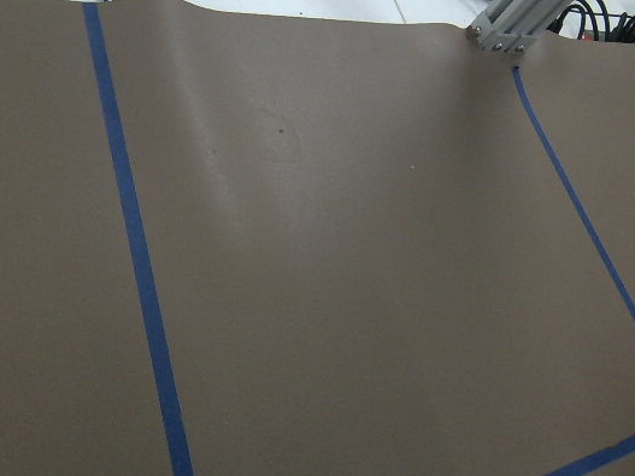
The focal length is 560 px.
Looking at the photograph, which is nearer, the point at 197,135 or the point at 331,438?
the point at 331,438

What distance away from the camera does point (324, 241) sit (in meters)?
0.393

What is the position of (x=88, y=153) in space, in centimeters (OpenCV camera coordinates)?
(-14.5, -5.3, 34.9)

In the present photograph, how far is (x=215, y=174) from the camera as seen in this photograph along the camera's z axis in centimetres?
38.0

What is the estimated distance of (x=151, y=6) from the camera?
415 millimetres

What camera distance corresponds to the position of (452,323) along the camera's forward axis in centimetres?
40.8

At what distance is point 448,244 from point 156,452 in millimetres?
260

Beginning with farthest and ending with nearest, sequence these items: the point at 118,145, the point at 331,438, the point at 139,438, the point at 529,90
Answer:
1. the point at 529,90
2. the point at 118,145
3. the point at 331,438
4. the point at 139,438

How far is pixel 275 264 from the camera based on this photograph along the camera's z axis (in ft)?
1.213

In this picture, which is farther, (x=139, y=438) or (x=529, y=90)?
(x=529, y=90)

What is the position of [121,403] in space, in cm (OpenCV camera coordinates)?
(-10.5, 8.8, 29.7)

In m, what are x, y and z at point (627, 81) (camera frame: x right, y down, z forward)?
(0.362, -0.184, 0.660)

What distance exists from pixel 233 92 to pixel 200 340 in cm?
19.1

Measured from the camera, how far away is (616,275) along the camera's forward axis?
1.650 ft

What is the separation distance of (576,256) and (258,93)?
0.306 metres

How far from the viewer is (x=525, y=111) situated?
21.79 inches

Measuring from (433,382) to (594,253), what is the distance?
22.5cm

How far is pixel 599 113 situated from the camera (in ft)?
1.990

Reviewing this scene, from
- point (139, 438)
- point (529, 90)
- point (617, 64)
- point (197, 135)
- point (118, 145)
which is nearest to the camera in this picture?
point (139, 438)

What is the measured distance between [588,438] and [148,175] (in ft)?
1.186

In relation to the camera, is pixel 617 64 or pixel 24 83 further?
pixel 617 64

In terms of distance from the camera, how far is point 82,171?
342 mm

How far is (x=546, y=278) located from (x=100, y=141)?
0.359m
